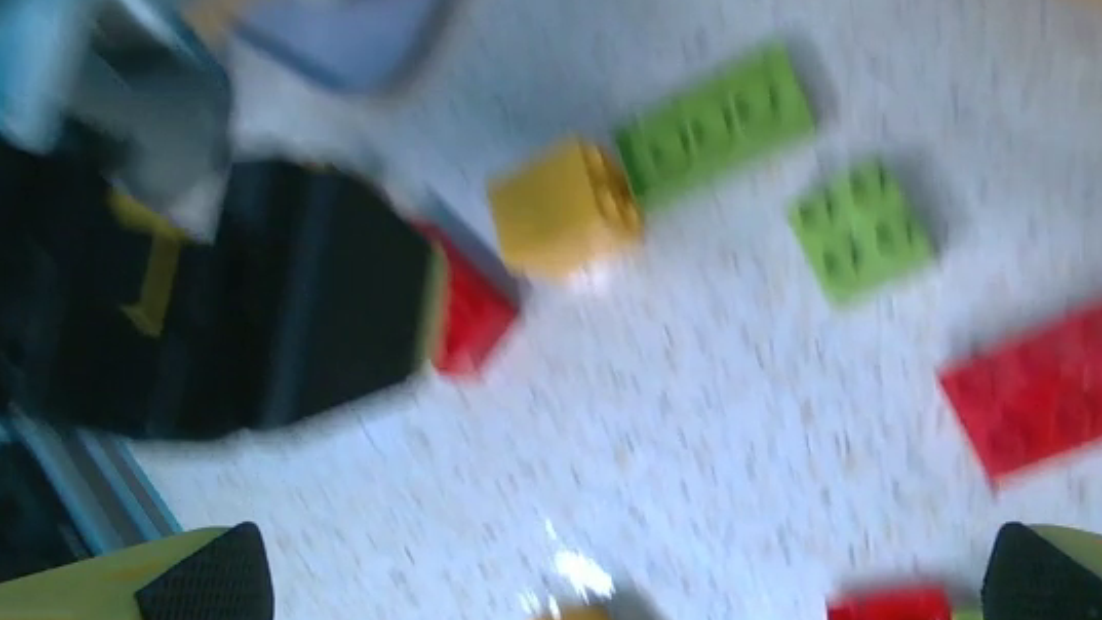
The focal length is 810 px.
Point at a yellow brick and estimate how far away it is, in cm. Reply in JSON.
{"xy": [559, 204], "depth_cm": 26.0}
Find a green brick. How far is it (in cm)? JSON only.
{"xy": [719, 122], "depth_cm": 26.3}
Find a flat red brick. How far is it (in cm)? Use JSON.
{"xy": [1096, 374], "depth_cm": 19.4}
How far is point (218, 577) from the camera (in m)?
0.083
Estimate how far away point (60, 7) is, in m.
0.178
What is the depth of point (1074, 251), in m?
0.217
